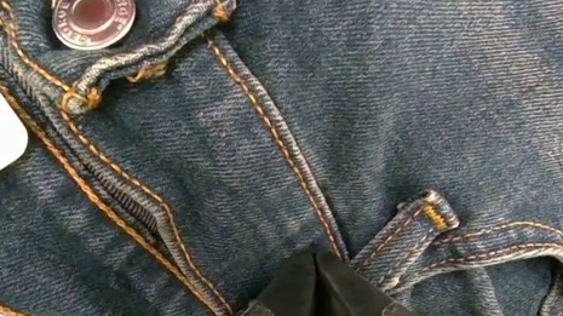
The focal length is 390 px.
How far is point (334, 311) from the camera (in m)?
0.08
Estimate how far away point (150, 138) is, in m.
0.10
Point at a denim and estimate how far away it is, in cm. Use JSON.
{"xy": [398, 125], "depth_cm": 11.0}
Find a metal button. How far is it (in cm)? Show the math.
Location: (95, 11)
Opposite edges: (53, 15), (133, 15)
Span in the image = 133 - 53 = 80 px
Actual span ≈ 1.8 cm
Distance = focal length * actual span / span in the image = 390 * 1.8 / 80 = 8.8 cm
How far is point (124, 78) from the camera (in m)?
0.10
